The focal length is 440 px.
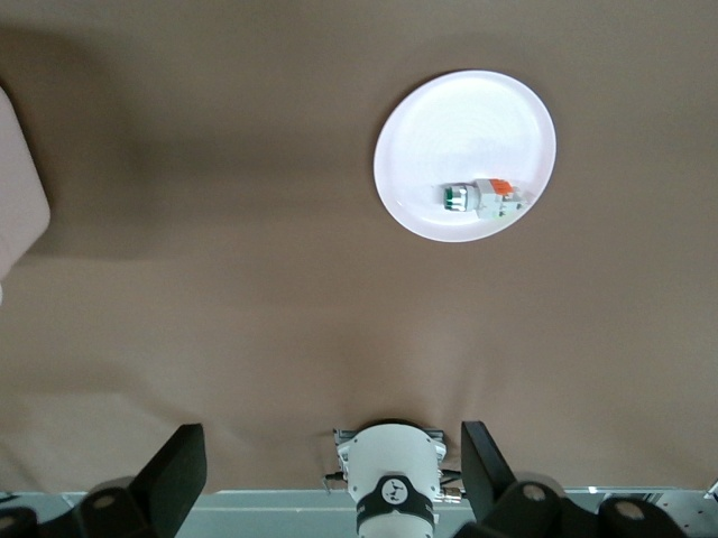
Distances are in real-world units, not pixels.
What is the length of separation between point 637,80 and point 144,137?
49.5cm

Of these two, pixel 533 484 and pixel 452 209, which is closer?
pixel 533 484

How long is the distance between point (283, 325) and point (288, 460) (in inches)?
13.60

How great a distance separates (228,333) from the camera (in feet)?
2.018

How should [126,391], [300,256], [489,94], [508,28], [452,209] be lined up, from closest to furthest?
1. [508,28]
2. [489,94]
3. [452,209]
4. [300,256]
5. [126,391]

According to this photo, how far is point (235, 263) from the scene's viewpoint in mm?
544

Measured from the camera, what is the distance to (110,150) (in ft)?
1.506

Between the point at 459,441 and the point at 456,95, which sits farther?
the point at 459,441

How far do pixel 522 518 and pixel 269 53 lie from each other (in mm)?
420

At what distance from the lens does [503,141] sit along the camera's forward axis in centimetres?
44.5

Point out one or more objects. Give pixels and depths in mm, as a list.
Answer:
- box (17, 192): 431 mm

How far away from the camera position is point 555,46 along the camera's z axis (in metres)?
0.396

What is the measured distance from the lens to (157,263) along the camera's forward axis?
21.46 inches

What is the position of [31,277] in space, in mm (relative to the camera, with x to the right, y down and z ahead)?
(-430, 8, 561)

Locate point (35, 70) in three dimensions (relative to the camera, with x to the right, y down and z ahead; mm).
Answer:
(-313, -193, 413)

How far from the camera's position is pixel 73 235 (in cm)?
52.2

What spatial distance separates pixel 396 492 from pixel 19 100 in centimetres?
66.8

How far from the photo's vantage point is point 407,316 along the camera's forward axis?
0.593m
